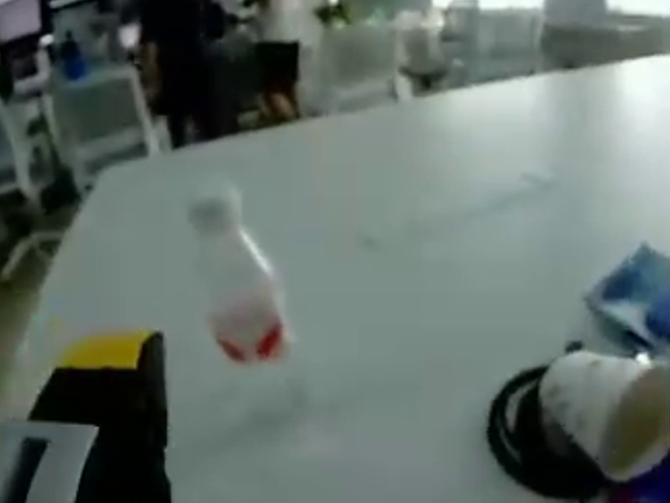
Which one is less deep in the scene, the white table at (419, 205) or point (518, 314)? point (518, 314)
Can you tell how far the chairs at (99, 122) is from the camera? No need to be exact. around 190 cm
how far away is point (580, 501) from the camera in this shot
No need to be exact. around 20 cm
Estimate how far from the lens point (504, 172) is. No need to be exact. around 61 cm
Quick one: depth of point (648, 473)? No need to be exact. around 19 cm
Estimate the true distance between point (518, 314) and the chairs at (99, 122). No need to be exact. around 214 cm
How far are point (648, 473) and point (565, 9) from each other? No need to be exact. around 318 cm
